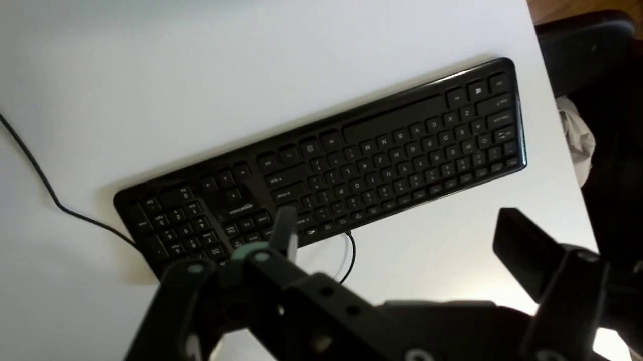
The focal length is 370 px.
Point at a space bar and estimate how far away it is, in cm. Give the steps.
Location: (373, 127)
Opposite edges: (344, 136), (445, 104)
Size in the image = sqrt((445 - 344)^2 + (136 - 104)^2) = 106 px
Actual size: about 11.3 cm
Distance from the camera = focal length * actual size / size in the image = 370 * 11.3 / 106 = 39.4 cm
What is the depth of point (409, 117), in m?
0.396
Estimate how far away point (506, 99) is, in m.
0.397
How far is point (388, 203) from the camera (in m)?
0.427
